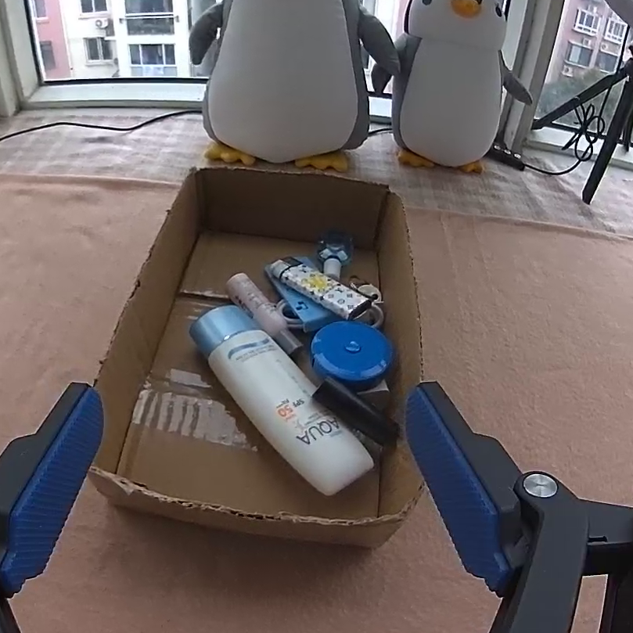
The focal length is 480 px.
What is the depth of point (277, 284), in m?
0.356
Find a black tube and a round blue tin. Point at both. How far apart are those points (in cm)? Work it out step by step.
Black tube: at (354, 408), depth ≈ 25.7 cm
Round blue tin: at (351, 354), depth ≈ 28.0 cm
Difference across the image ≈ 2.7 cm
Depth difference = 28.0 − 25.7 = 2.3 cm
Distance = √(difference across the image² + depth difference²) = √(2.7² + 2.3²) = 3.5 cm
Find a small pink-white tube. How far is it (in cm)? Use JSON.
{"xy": [252, 299], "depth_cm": 33.5}
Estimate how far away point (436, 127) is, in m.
0.481
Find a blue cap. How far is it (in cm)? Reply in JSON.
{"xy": [221, 329], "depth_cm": 30.6}
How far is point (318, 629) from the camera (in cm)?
19.8
